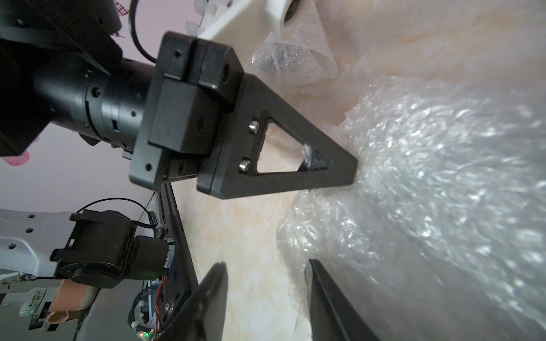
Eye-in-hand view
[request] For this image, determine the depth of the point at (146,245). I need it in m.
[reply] 0.324
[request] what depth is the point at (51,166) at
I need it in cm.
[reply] 49.1
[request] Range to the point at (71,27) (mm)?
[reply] 91
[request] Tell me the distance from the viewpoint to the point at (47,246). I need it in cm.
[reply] 23.5
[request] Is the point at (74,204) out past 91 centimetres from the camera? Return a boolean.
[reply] false
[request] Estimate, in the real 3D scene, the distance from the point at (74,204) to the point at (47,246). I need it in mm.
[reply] 409
